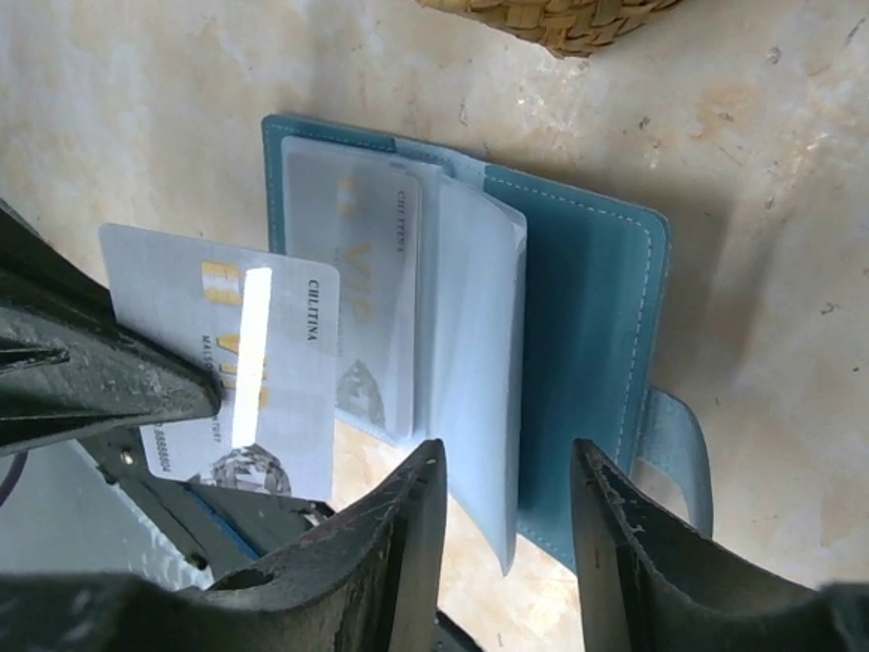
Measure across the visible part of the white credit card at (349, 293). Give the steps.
Physical size ≈ 8.9 cm
Edge pixels: (346, 412), (353, 151)
Apparent size = √((353 − 346)² + (412 − 151)²) = 261 px
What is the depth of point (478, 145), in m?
0.180
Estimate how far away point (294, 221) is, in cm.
21.4
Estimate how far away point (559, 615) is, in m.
0.223
